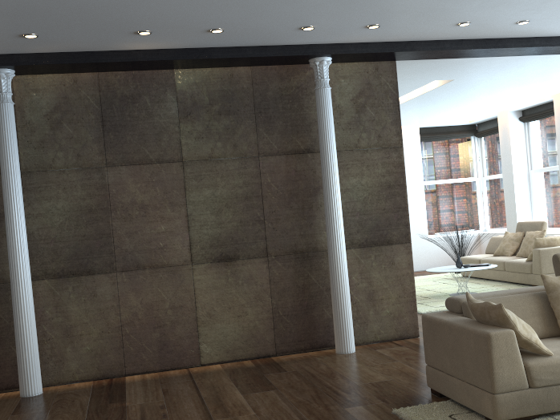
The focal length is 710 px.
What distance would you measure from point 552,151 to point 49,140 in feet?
30.9

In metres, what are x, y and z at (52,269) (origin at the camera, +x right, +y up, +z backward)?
(-2.12, -0.56, -6.64)

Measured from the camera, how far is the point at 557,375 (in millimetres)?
4317

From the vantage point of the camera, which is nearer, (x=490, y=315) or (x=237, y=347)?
(x=490, y=315)

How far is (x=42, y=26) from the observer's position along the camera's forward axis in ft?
18.0

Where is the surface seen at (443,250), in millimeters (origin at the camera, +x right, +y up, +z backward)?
(3406, -847, -14792)

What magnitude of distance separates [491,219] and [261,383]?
10.3 metres

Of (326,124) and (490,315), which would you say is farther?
(326,124)

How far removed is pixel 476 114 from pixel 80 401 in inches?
391

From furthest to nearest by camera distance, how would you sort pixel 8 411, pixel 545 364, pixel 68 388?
pixel 68 388 → pixel 8 411 → pixel 545 364

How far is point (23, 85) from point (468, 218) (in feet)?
35.7

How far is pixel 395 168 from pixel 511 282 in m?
4.86

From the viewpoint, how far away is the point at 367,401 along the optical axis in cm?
513

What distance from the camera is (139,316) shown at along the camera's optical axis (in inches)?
267

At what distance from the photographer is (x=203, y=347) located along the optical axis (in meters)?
6.91

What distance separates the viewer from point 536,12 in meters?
6.32

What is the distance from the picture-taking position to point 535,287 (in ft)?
17.3

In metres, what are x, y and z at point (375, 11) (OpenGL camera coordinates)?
(0.78, 1.62, -5.85)

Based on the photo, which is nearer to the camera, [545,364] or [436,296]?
[545,364]

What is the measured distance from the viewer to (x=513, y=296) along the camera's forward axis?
5017mm

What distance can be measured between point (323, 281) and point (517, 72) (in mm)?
4248

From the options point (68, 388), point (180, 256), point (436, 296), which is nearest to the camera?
point (68, 388)
